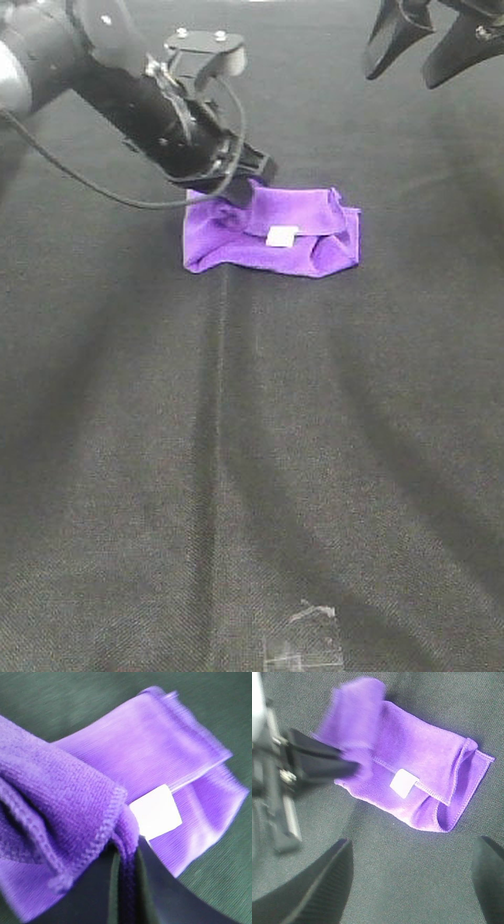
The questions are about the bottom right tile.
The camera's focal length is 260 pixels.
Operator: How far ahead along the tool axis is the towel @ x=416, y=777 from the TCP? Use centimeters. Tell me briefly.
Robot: Along the tool axis, the towel @ x=416, y=777 sits beyond the tool tip by 17.9 cm.
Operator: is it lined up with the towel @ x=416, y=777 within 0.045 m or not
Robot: Yes
